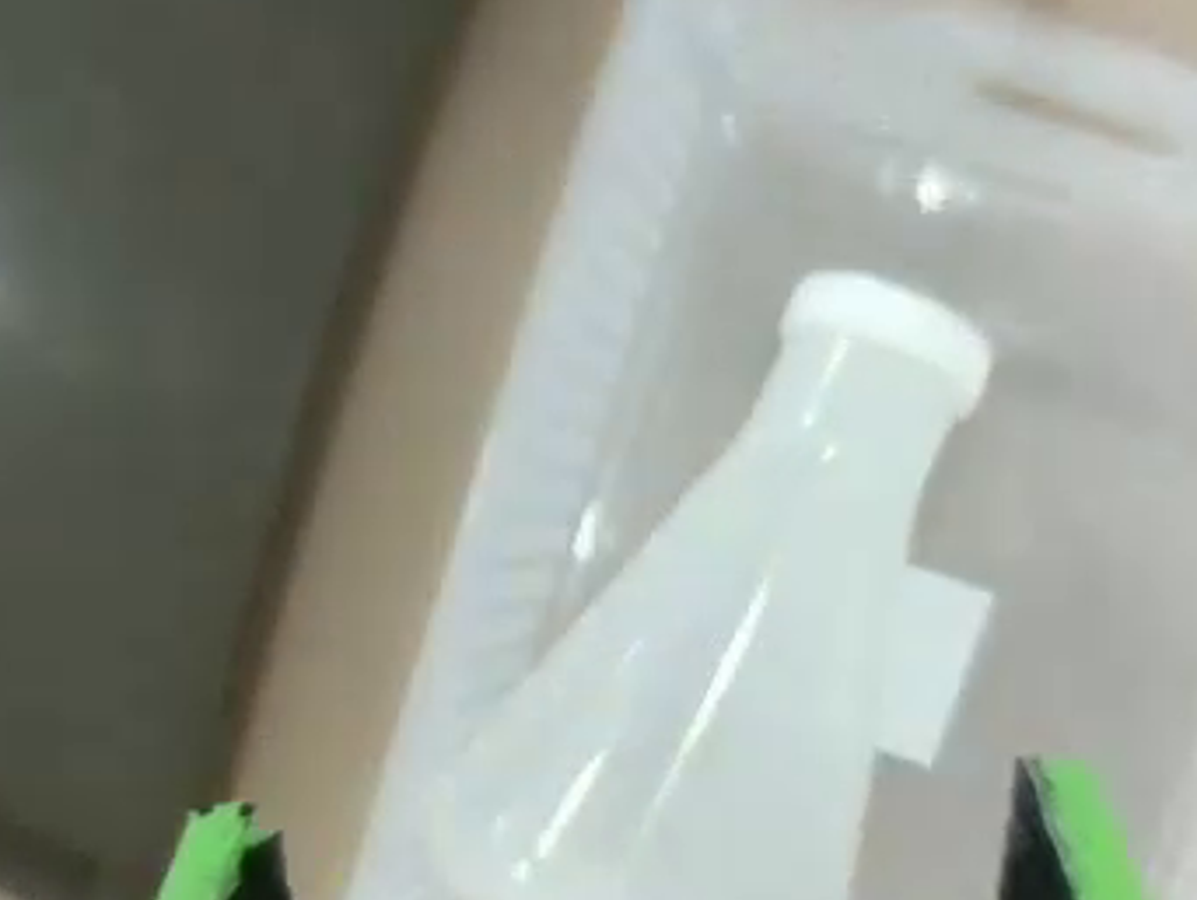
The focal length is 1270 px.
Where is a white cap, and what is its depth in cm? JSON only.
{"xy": [838, 302], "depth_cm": 29.8}
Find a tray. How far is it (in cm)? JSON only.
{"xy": [43, 229], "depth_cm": 38.8}
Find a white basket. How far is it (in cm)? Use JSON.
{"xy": [1195, 485], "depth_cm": 32.9}
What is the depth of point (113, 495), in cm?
38.1
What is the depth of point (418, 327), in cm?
36.8
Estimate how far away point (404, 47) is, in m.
0.368
